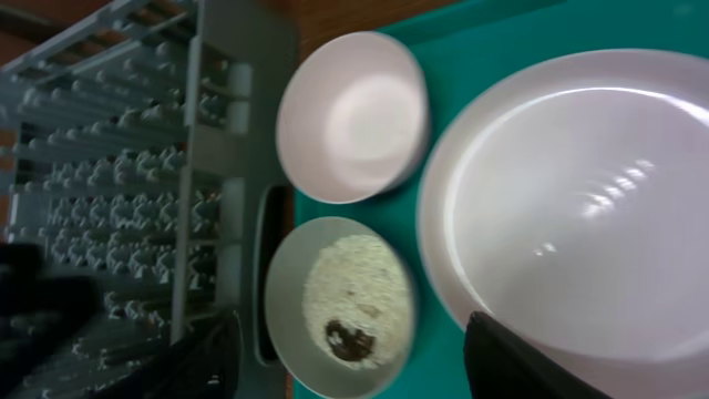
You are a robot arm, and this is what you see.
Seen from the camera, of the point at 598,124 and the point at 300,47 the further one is the point at 300,47.
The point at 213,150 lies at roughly 0.267 m from the camera.
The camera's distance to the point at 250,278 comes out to 0.291 m.
